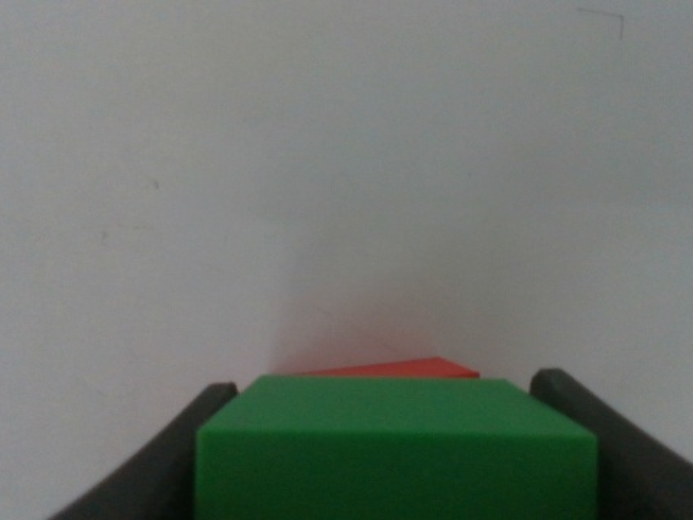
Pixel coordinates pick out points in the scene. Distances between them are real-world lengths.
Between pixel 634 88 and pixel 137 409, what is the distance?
0.172 m

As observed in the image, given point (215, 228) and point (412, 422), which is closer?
point (412, 422)

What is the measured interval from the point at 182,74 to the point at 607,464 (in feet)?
0.520

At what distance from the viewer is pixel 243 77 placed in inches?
7.61

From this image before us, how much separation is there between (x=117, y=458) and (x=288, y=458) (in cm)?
11.3

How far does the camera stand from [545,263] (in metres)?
0.188

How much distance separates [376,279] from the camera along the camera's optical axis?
188mm

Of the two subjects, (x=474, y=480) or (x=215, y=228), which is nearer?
(x=474, y=480)

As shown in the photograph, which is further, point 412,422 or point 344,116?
point 344,116

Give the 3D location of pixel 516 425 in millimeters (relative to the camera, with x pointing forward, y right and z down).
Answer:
(94, 25, 24)

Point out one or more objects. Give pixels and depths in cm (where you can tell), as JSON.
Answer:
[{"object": "red cube", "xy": [394, 370]}, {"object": "green cube", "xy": [394, 455], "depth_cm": 8.9}]

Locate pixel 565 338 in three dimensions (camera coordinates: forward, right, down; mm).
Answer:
(186, 63, 23)

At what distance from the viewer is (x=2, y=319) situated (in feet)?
0.613

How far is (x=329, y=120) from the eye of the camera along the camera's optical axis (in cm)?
19.2

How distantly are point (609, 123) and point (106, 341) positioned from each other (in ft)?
0.522

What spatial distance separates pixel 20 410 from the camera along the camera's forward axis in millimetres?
185

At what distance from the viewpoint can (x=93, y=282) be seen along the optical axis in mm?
188

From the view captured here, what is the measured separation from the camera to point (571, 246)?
7.43 inches
